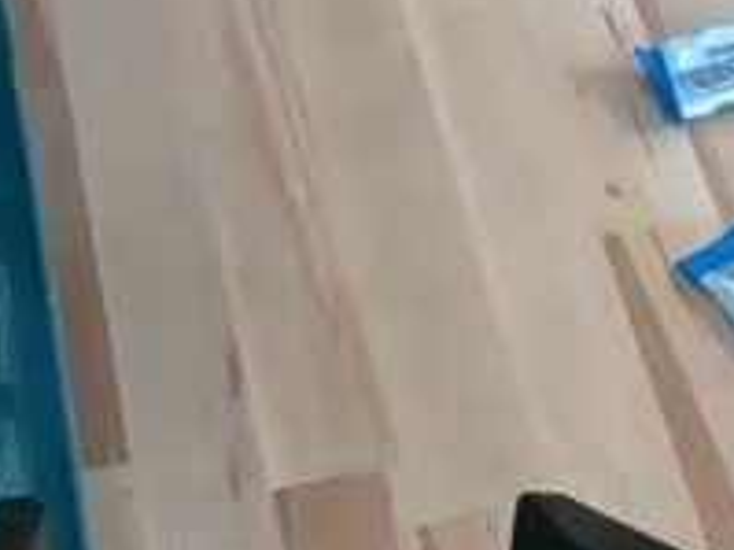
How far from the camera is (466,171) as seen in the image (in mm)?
455

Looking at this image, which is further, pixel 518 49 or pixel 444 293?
pixel 518 49

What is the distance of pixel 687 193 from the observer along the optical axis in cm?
45.7

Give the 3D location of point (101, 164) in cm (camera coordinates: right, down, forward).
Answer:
(-10.1, -4.2, 44.5)

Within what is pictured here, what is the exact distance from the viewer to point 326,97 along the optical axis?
464 millimetres

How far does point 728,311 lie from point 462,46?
5.52 inches

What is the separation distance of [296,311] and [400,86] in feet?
0.334

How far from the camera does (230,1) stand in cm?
48.1

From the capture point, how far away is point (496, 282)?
0.436 meters

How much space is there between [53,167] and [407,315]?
0.143m

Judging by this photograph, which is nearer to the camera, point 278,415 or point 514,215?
point 278,415

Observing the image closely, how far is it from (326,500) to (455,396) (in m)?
0.057

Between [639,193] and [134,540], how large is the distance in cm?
22.0

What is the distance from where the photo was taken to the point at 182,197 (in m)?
0.442

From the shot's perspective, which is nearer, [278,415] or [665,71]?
[278,415]

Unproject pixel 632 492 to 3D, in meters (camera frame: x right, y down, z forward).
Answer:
(0.085, 0.072, 0.407)

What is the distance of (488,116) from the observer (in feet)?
1.527

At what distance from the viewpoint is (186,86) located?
46.2 centimetres

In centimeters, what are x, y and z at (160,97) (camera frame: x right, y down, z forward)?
(-8.0, -6.8, 45.9)

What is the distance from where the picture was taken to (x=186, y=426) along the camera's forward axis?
404 millimetres

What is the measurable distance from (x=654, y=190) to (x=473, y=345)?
92 mm
